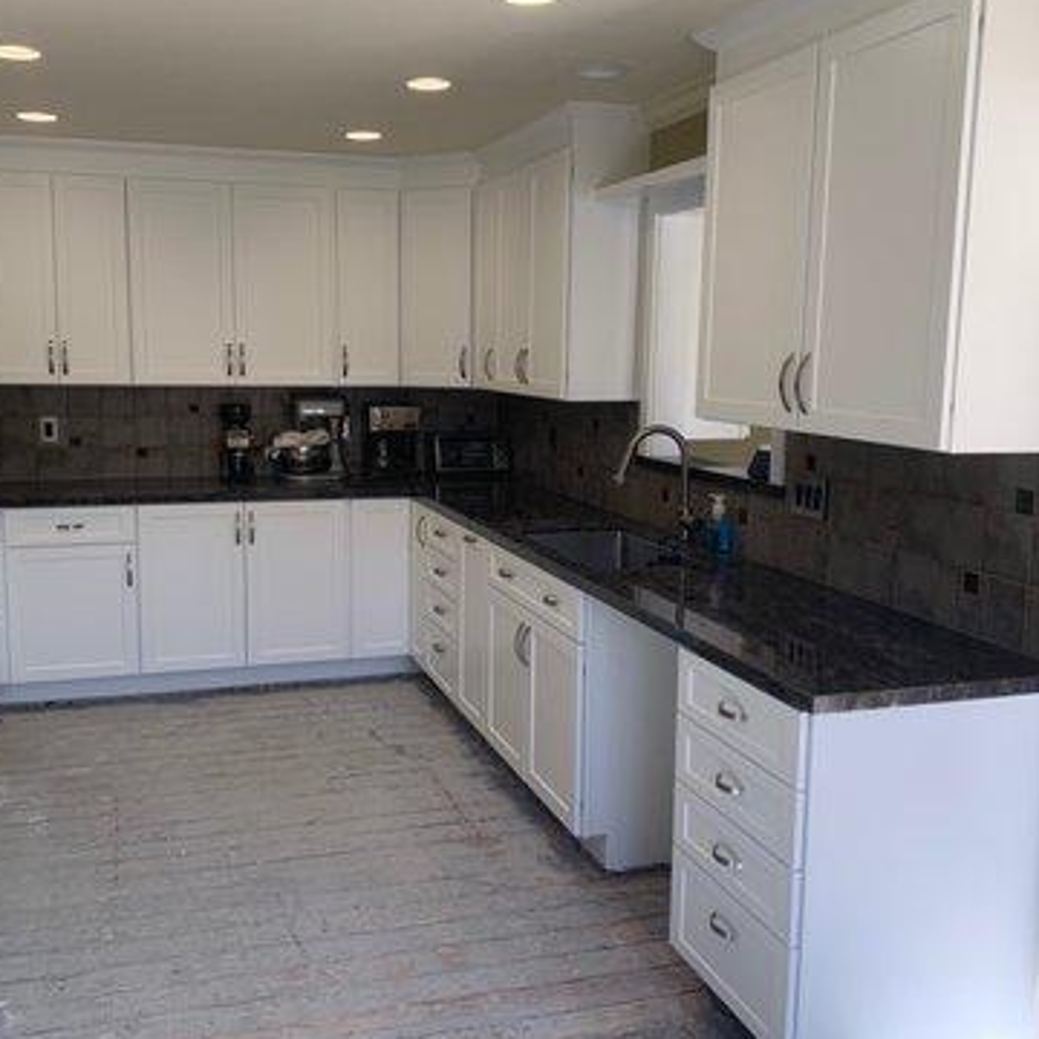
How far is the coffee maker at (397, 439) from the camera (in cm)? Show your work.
Edge pixels: (393, 404), (393, 475)
Physical size ≈ 34.8 cm
Size in pixels = 475 − 404 = 71 px
Focal length ≈ 1140 px
Depth = focal length × physical size / size in pixels = 1140 × 34.8 / 71 = 558.8 cm
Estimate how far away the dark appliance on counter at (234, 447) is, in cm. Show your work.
Edge pixels: (234, 400), (239, 484)
Physical size ≈ 38.9 cm
Size in pixels = √((239 − 234)² + (484 − 400)²) = 84 px
Depth = focal length × physical size / size in pixels = 1140 × 38.9 / 84 = 527.9 cm
